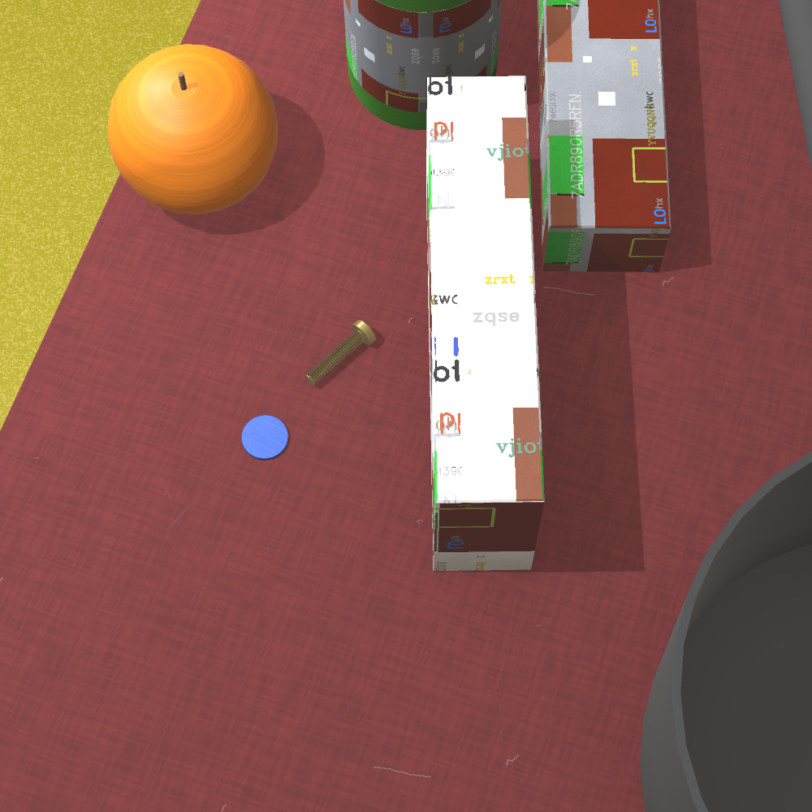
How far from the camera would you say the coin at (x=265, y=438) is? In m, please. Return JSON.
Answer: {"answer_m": 0.742}
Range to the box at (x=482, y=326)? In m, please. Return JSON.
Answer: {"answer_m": 0.670}
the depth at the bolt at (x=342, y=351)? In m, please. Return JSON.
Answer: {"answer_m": 0.750}
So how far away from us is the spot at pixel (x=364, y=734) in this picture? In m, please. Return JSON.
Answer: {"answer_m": 0.697}
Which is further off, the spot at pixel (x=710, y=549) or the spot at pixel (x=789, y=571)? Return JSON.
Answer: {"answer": "spot at pixel (x=789, y=571)"}
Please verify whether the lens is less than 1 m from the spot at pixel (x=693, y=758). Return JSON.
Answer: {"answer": true}
